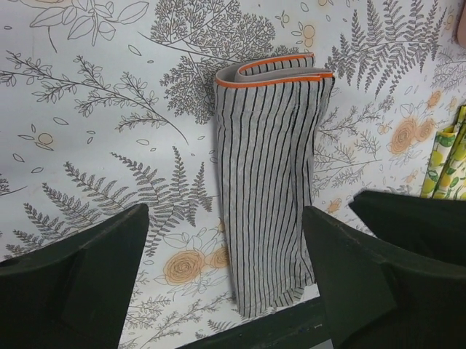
the striped cloth @ (272,99) offset from gripper (L/R) = 3.3 centimetres right
end effector to the lemon-print cloth @ (444,181) axial = 16.7 centimetres
the lemon-print cloth @ (444,181) left/right of gripper = Right
depth to the striped cloth @ (272,99) = 20.0 centimetres
